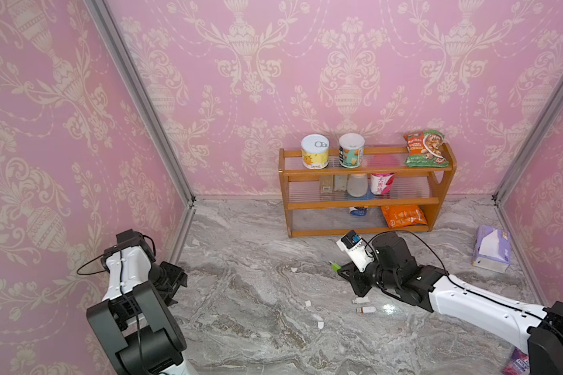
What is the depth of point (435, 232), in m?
1.121
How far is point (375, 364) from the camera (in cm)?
85.0
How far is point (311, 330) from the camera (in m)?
0.906
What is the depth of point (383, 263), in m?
0.672
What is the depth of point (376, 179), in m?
0.969
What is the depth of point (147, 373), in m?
0.495
